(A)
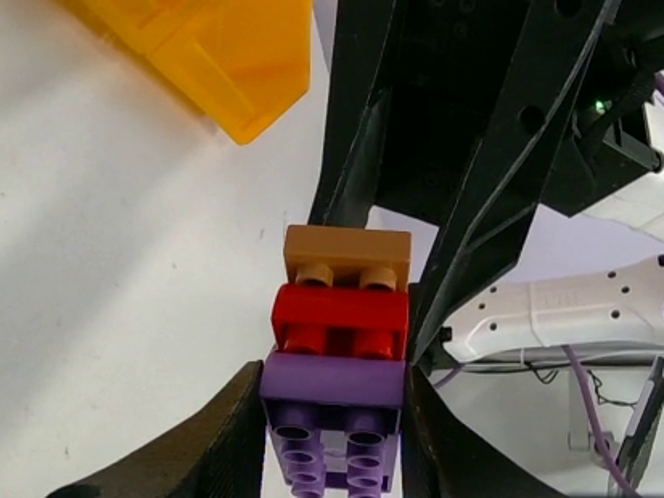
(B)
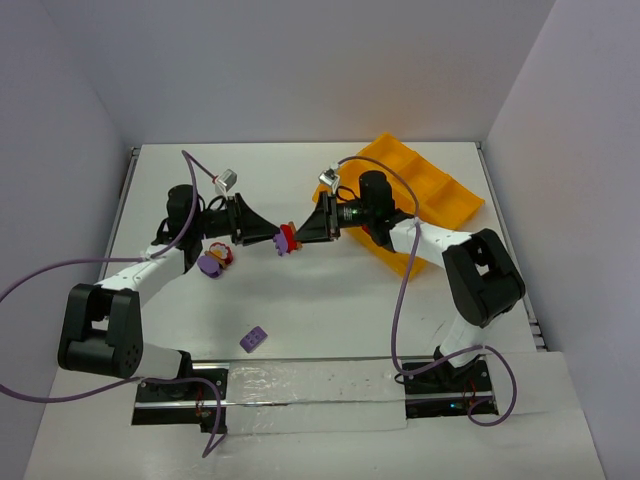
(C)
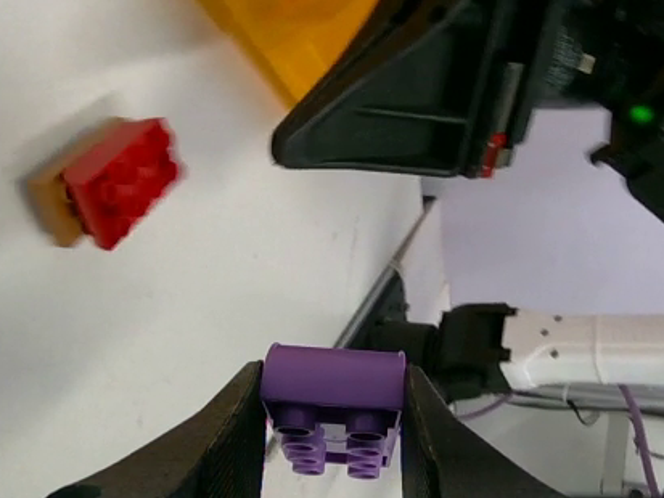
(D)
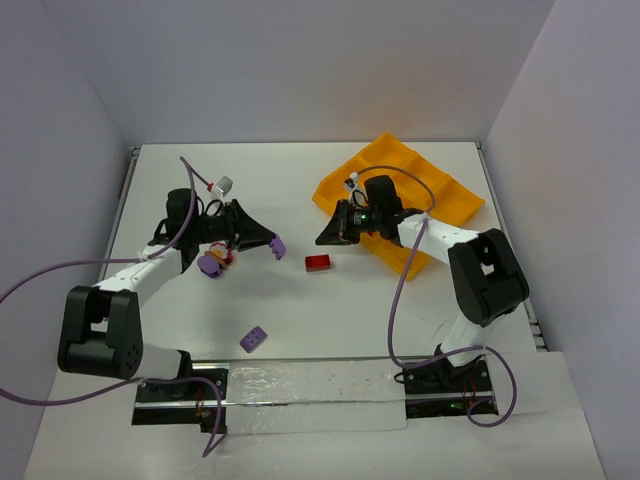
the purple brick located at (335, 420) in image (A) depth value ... 5.6 in.
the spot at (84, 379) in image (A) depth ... 13.7 in.
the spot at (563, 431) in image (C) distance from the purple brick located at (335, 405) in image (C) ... 38.8 in.
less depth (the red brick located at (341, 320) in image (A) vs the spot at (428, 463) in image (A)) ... The spot at (428, 463) in image (A).
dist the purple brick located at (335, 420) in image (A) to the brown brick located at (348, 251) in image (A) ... 1.6 in.
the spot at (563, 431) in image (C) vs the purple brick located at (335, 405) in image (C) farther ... The spot at (563, 431) in image (C).
